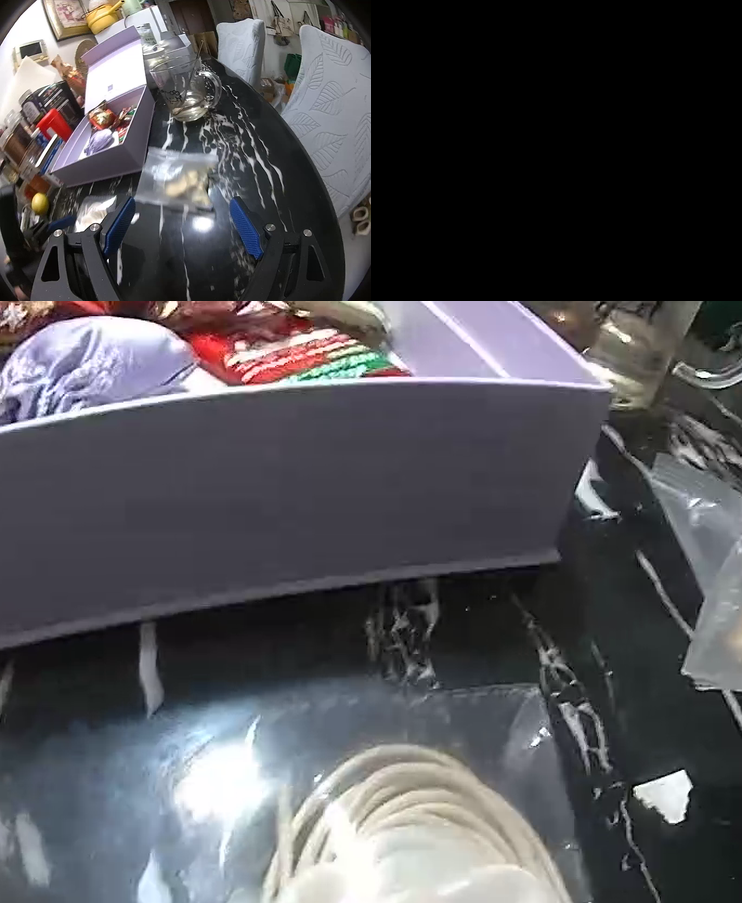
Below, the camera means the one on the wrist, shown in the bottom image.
In this image, which is closer: the spot at pixel (327,842) or the crumpled lilac cloth at (79,368)? spot at pixel (327,842)
From where this photo was taken, how far away is the lilac box at (135,542) (mm)? Digits only. 138
The spot at pixel (38,615) further away than the spot at pixel (549,375)? (Y/N) N
